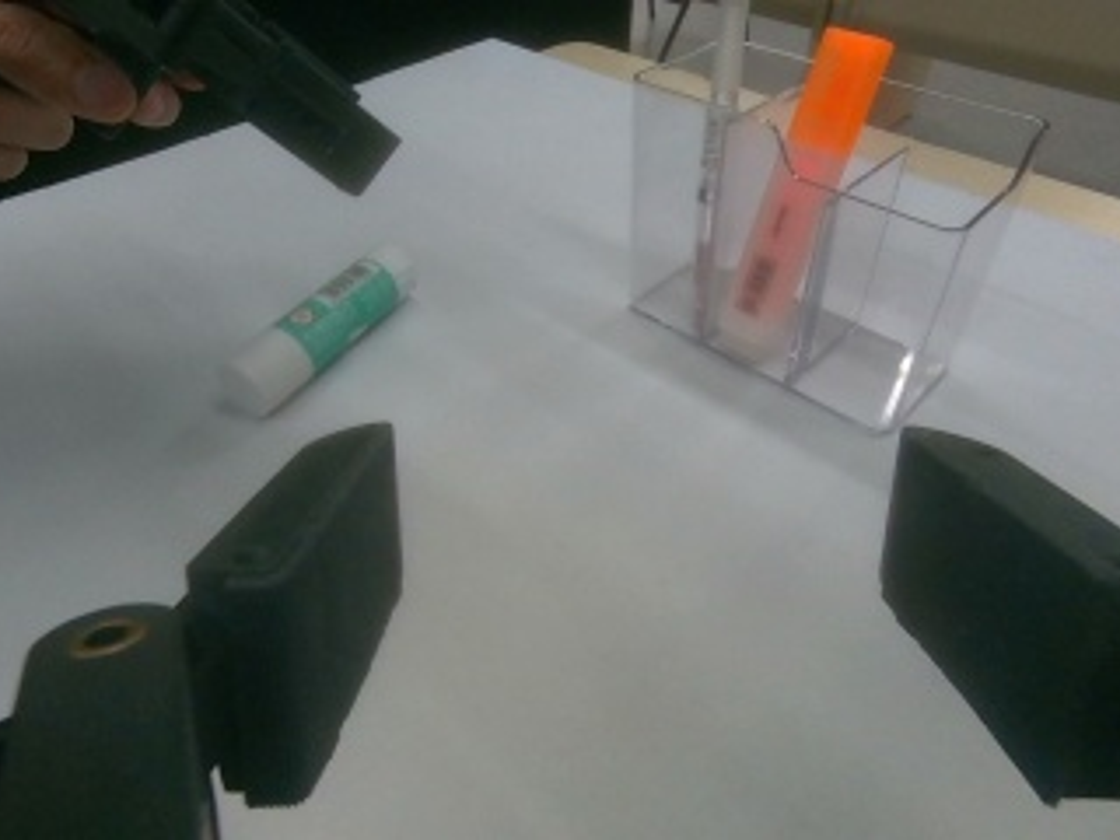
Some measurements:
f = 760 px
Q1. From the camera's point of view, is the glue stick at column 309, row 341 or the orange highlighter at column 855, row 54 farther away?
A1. The glue stick.

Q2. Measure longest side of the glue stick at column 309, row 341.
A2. It comes to about 9.8 centimetres.

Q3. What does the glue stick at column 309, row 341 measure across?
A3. 2.4 centimetres, roughly.

